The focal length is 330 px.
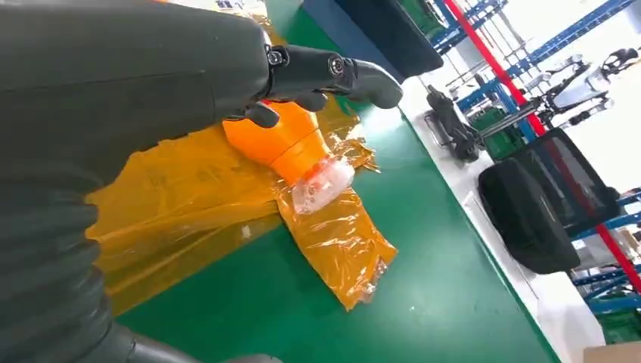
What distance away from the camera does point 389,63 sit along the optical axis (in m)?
0.598

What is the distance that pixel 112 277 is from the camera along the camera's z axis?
0.601 ft

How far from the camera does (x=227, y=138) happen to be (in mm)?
285
